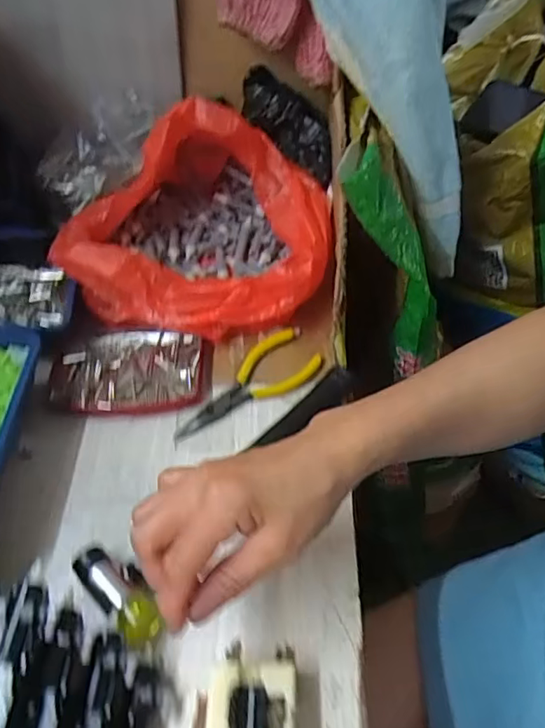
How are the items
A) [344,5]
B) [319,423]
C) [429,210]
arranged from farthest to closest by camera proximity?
[429,210] > [344,5] > [319,423]

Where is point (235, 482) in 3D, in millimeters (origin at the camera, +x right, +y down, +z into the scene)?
(-18, 56, 260)

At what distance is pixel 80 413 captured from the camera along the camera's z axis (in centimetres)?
42.5

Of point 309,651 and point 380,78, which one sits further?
point 380,78

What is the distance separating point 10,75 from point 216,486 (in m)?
0.529

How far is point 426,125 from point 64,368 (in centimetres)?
34.6

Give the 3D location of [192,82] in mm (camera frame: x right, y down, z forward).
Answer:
(-84, -295, 579)

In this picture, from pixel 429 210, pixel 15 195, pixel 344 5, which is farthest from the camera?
pixel 15 195

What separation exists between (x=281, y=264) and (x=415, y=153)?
0.451ft

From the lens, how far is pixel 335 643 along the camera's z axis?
31.8 centimetres

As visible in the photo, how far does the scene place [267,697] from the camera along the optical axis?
29.0 centimetres

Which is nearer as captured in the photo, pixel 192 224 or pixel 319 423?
pixel 319 423

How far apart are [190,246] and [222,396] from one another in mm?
183

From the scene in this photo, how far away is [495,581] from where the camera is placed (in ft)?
1.433

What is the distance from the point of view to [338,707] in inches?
11.76

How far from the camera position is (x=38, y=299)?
47.5 cm

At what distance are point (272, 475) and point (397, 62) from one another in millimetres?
304

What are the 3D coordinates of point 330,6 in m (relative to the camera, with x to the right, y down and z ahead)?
(0.040, -0.246, 0.380)

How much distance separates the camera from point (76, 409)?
1.401ft

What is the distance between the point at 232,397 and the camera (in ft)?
1.401

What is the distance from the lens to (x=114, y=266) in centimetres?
42.7

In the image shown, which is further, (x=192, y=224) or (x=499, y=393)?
(x=192, y=224)

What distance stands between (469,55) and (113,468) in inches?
22.62
